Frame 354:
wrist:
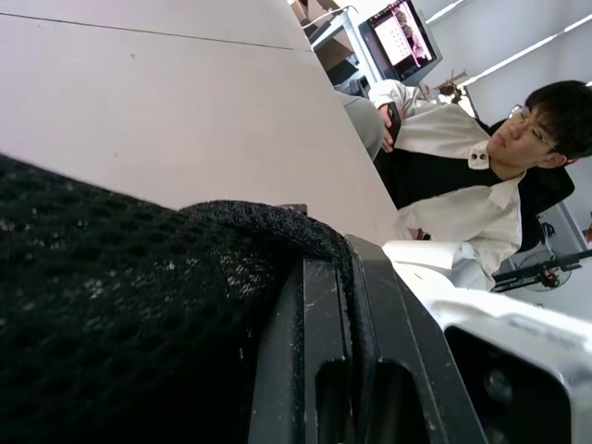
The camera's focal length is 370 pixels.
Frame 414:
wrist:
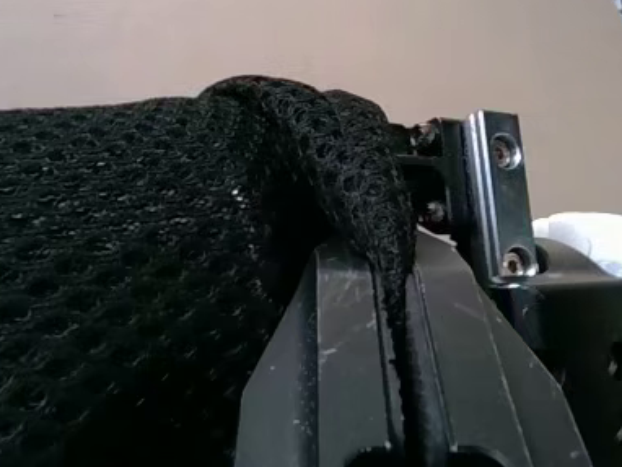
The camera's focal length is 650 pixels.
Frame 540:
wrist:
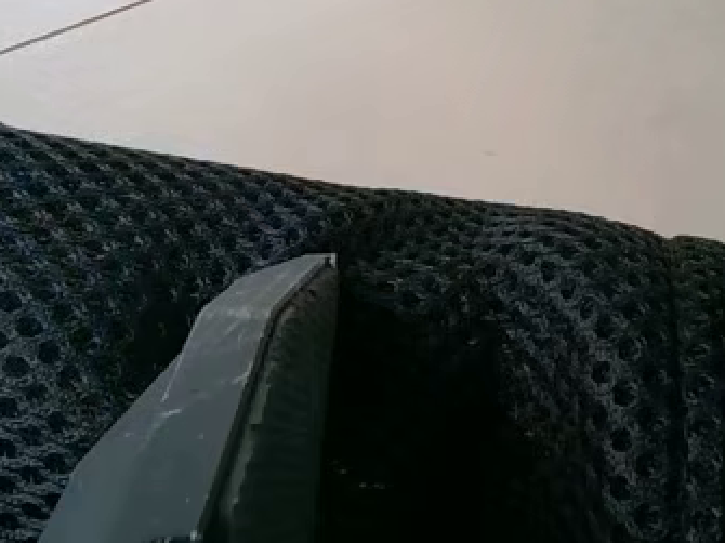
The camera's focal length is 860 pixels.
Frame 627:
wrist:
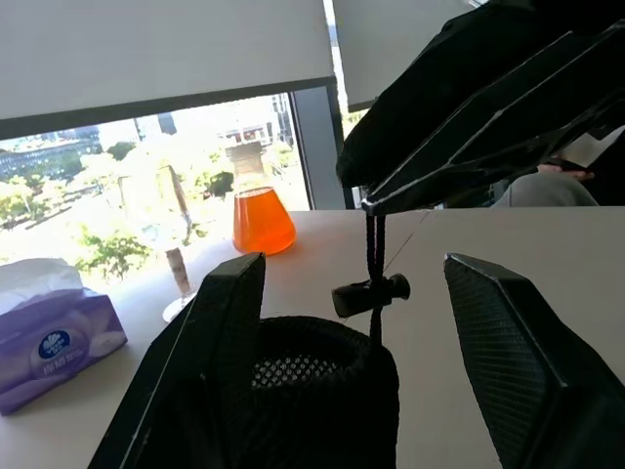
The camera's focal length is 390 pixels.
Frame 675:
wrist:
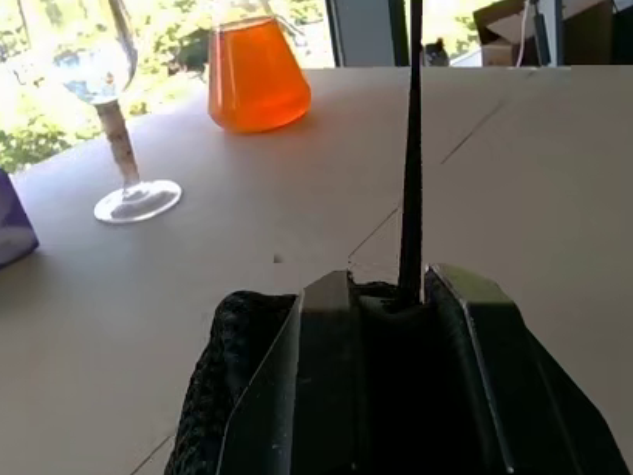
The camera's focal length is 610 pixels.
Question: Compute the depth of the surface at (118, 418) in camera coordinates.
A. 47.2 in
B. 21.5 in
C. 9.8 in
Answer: C. 9.8 in

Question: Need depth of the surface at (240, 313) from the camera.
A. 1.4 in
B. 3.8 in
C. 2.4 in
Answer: B. 3.8 in

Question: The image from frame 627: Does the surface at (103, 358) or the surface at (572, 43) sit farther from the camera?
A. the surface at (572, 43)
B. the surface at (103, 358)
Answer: B. the surface at (103, 358)

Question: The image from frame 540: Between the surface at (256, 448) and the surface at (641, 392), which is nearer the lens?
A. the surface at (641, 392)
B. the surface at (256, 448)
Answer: B. the surface at (256, 448)

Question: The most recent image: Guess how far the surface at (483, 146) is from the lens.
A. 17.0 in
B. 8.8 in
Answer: A. 17.0 in

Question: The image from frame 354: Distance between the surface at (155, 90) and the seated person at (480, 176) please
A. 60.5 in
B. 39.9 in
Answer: B. 39.9 in

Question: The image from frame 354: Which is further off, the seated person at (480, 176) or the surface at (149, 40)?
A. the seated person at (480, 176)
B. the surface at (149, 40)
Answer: A. the seated person at (480, 176)

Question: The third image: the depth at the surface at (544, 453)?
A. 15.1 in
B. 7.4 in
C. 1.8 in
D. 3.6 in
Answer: D. 3.6 in

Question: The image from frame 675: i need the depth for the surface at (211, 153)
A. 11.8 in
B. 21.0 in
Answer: B. 21.0 in

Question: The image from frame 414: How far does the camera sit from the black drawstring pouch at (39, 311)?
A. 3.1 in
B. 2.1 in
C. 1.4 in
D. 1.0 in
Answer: A. 3.1 in

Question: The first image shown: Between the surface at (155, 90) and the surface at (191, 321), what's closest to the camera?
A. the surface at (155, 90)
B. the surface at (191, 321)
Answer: B. the surface at (191, 321)

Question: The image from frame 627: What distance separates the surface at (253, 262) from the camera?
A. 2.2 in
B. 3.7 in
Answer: B. 3.7 in

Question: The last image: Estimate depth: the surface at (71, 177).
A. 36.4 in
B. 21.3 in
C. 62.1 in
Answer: B. 21.3 in

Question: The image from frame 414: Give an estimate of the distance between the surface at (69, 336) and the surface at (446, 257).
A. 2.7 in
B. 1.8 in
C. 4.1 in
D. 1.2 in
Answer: B. 1.8 in

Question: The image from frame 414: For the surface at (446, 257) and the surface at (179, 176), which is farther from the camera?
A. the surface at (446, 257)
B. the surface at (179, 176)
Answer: B. the surface at (179, 176)

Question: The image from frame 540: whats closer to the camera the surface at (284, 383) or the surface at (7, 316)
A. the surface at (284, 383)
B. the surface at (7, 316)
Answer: A. the surface at (284, 383)

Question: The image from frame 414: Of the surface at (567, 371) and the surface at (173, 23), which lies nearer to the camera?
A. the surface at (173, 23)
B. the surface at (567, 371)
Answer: B. the surface at (567, 371)

